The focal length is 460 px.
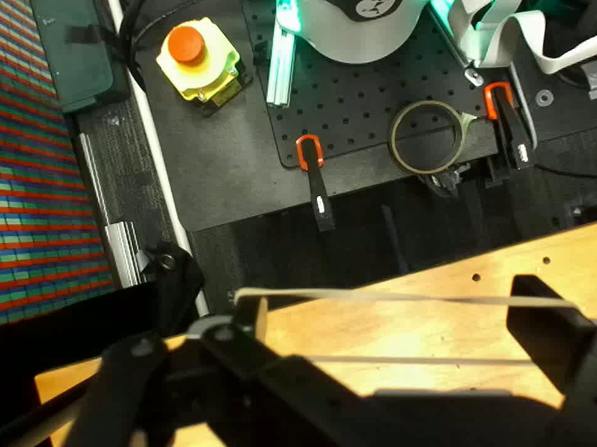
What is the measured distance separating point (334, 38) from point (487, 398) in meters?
0.46

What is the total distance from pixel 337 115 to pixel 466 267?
0.751 ft

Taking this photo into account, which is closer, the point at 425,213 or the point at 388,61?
the point at 388,61

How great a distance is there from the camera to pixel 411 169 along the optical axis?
1.717ft

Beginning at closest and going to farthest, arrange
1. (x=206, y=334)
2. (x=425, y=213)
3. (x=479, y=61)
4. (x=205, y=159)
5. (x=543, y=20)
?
(x=206, y=334), (x=543, y=20), (x=479, y=61), (x=205, y=159), (x=425, y=213)

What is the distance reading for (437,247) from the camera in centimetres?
138.2

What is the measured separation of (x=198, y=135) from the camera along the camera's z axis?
560 mm

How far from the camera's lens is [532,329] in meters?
0.14

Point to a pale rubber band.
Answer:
(431,298)

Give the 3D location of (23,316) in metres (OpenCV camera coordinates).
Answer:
(-0.567, 0.192, 0.949)

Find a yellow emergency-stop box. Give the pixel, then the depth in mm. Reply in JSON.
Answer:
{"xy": [201, 59], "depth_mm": 489}

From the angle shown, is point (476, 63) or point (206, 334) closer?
point (206, 334)

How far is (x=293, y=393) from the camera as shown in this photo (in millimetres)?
87

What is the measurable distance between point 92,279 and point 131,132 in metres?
0.50

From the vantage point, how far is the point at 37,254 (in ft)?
3.45

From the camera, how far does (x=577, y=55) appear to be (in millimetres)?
419

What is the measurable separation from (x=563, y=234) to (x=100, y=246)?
121.8 centimetres

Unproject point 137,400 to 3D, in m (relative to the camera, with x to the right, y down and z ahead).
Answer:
(-0.032, 0.035, 0.091)

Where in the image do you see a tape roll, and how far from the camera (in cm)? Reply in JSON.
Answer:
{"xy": [428, 137], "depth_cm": 52.5}

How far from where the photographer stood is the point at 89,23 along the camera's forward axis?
52.42 inches
